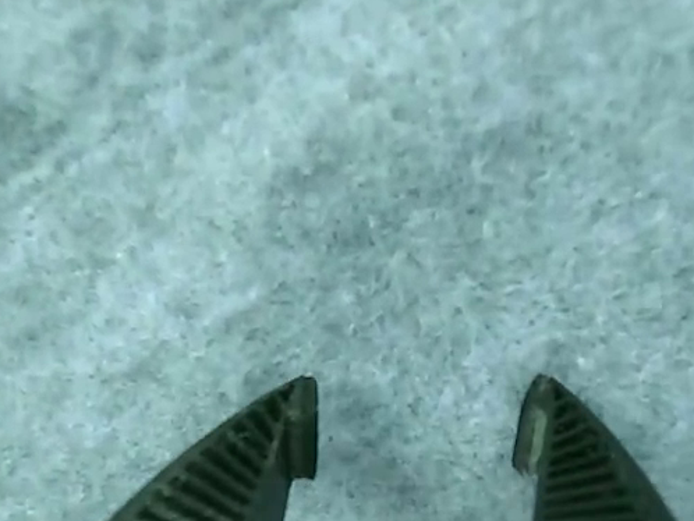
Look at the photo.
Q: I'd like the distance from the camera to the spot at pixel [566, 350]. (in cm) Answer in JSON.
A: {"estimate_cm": 12.1}
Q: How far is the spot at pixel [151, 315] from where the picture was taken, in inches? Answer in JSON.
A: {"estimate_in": 5.0}
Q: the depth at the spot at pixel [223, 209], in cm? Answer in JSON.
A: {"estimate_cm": 12.2}
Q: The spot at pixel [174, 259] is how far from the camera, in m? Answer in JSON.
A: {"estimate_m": 0.125}
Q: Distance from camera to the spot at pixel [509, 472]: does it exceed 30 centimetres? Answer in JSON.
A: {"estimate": false}
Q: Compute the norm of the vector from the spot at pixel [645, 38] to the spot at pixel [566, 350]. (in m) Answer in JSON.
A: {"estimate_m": 0.058}
